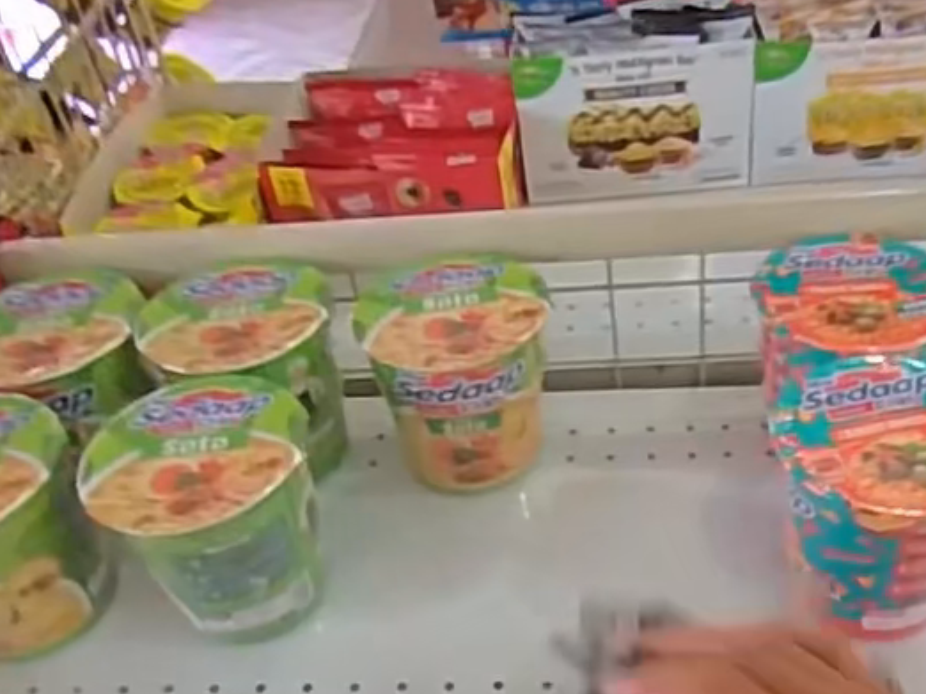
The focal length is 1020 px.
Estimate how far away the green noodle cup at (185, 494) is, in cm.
53.9
